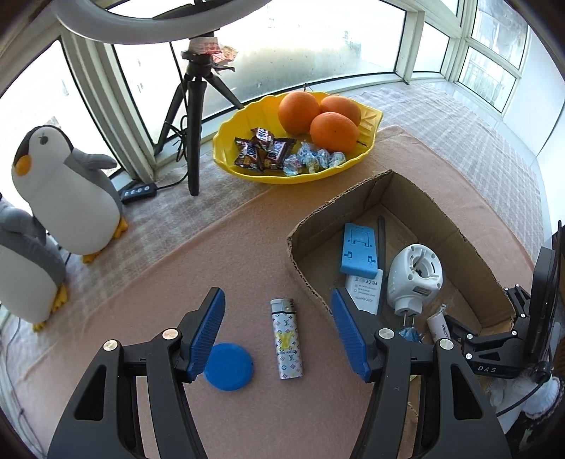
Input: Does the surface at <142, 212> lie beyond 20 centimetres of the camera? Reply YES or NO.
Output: YES
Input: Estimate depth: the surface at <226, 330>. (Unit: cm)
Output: 20.2 centimetres
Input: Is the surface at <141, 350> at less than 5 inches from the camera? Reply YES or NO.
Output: YES
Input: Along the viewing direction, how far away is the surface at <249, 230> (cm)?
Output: 26.0 centimetres
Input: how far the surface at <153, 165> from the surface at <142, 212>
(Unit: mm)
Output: 89 millimetres
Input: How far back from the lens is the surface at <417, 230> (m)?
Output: 0.233 metres
